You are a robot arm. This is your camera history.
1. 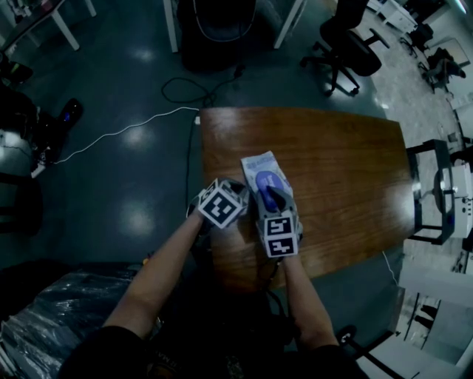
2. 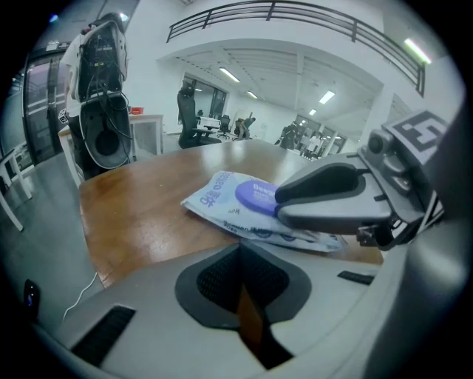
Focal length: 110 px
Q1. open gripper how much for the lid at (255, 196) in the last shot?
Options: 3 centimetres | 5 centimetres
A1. 5 centimetres

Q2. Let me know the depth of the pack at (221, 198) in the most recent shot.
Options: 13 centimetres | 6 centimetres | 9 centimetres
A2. 13 centimetres

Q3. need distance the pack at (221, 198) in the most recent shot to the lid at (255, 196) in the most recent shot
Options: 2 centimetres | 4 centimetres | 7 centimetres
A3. 4 centimetres

